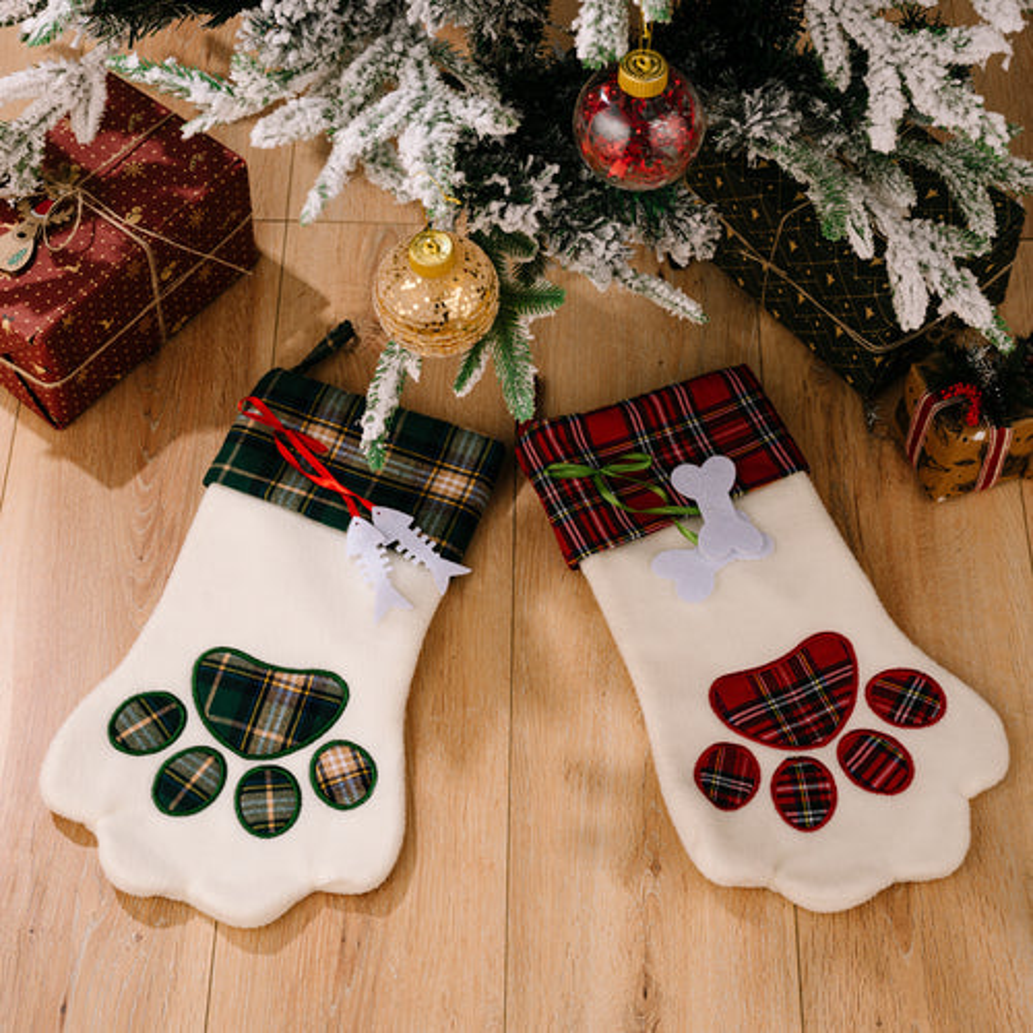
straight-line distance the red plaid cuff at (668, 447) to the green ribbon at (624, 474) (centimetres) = 4
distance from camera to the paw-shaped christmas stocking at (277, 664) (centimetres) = 125
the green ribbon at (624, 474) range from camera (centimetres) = 130
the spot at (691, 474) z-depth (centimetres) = 130
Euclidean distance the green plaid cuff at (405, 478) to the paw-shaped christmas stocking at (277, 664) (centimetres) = 18
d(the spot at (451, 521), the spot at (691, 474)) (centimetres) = 19
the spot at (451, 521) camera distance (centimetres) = 130
